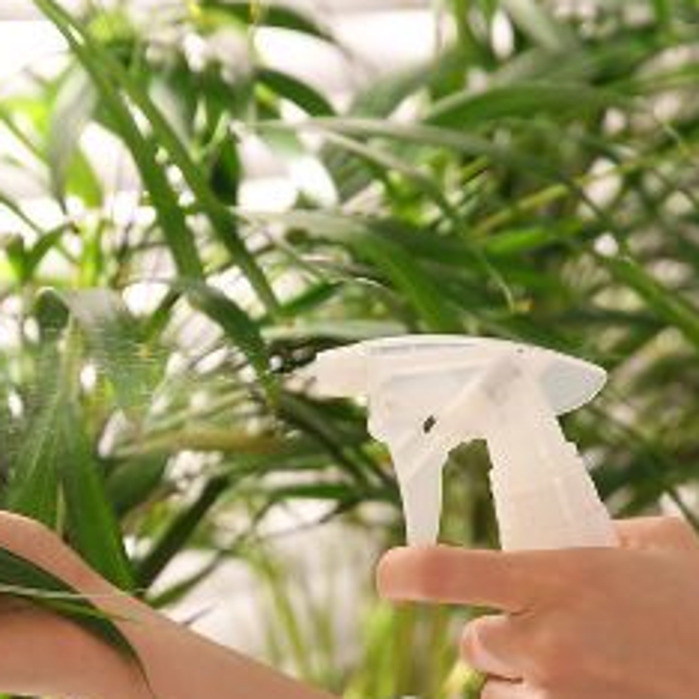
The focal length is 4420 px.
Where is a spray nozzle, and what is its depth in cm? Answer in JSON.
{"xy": [455, 404], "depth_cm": 136.4}
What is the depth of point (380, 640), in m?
2.218
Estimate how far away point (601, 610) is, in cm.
134.2
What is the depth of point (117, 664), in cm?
145.8
